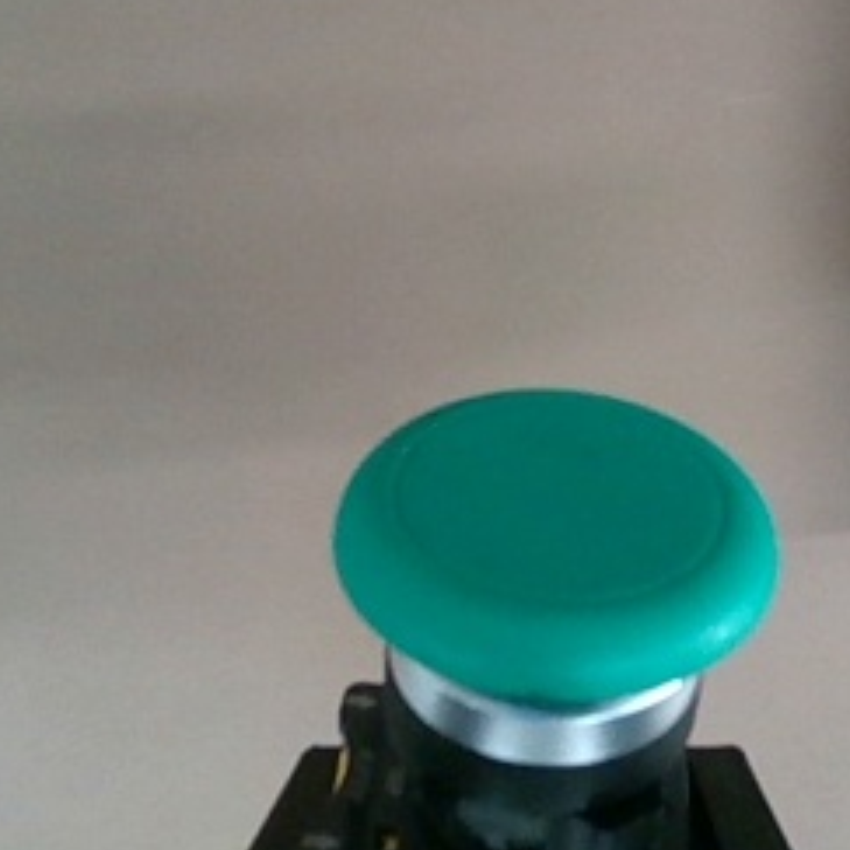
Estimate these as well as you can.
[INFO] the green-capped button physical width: 3.7 centimeters
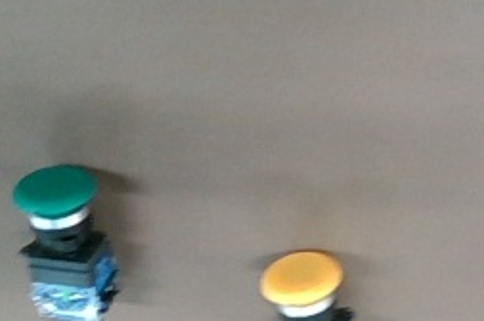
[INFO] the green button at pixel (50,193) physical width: 3.8 centimeters
